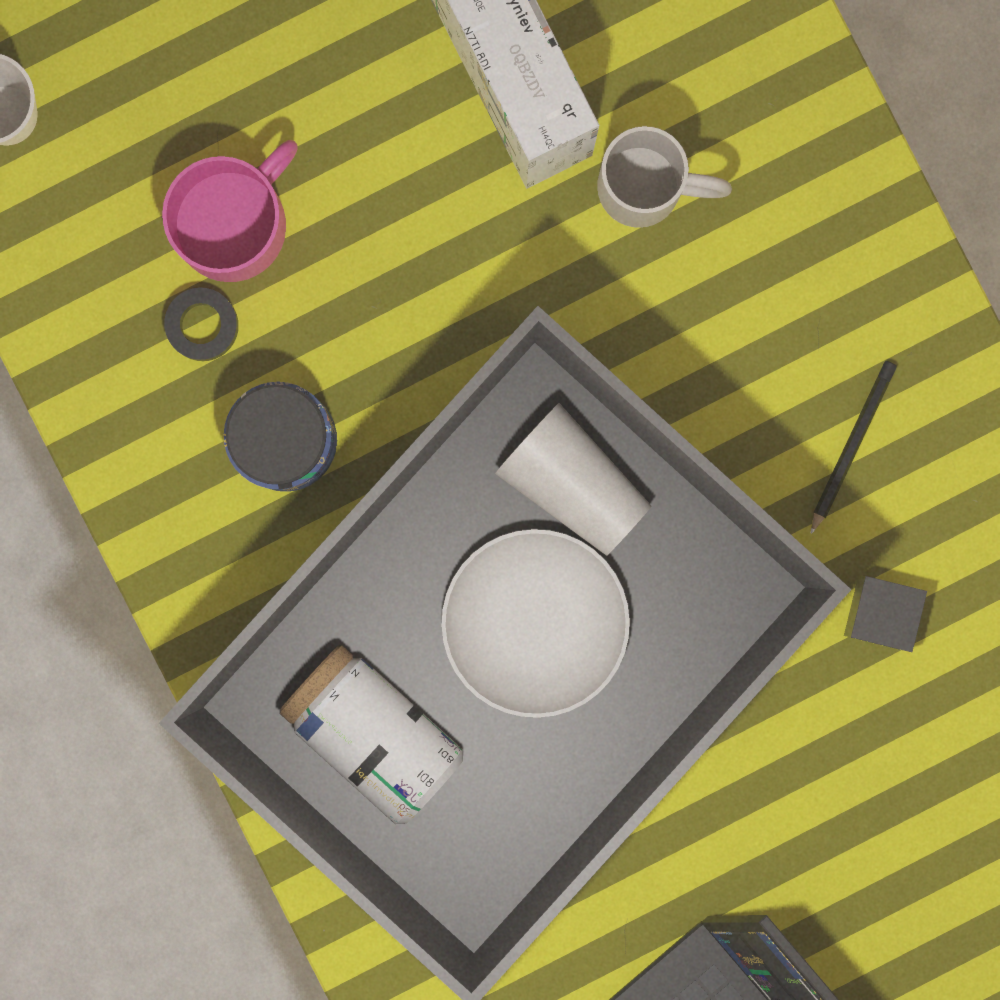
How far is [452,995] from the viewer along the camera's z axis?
2.341m

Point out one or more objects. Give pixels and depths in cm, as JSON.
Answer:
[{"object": "block", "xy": [885, 613], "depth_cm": 229.9}, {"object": "mug", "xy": [228, 215], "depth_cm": 234.9}]

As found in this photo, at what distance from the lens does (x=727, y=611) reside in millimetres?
2344

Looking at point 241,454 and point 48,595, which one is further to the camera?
point 48,595

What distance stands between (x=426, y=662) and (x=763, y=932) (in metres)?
0.364

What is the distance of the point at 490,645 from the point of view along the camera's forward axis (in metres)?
2.339

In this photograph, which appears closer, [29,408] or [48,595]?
[29,408]

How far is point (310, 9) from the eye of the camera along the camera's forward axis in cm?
235.6

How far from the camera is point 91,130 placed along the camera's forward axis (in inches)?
92.68

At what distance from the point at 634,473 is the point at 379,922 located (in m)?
0.434

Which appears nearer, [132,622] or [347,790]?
[347,790]

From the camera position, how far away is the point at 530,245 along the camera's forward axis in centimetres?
235.2

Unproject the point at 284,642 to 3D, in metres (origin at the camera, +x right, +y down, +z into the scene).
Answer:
(-0.168, 0.111, 2.343)

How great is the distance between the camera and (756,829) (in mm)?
2344

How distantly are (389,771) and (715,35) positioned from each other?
24.79 inches

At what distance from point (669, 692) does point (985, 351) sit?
0.364m

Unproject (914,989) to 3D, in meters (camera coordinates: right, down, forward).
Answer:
(0.323, 0.382, 2.342)

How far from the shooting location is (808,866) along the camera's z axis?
7.688 feet
